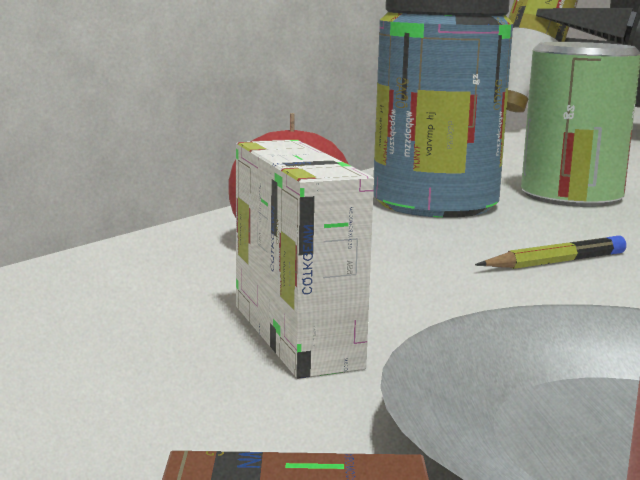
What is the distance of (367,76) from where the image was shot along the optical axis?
1.093 m

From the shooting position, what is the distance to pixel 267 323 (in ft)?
1.271

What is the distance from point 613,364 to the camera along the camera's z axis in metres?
0.361

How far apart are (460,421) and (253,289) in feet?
0.425

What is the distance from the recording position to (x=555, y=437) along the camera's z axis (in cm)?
30.8

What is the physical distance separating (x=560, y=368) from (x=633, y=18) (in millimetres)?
616

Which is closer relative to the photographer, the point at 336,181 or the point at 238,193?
the point at 336,181

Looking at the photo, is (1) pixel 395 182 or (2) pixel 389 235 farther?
(1) pixel 395 182

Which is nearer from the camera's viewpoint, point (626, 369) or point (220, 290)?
point (626, 369)

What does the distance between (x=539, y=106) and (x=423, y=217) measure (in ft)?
0.403

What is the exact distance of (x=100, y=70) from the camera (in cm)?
76.3

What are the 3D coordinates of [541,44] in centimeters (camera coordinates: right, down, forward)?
(15.6, -13.8, 64.9)

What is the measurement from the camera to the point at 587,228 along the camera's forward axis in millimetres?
592

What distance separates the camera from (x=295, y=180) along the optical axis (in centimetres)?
34.0

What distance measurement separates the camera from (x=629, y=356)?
364 mm

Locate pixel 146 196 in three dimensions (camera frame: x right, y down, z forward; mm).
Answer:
(-157, -39, 832)

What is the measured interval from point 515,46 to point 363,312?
65.2 centimetres

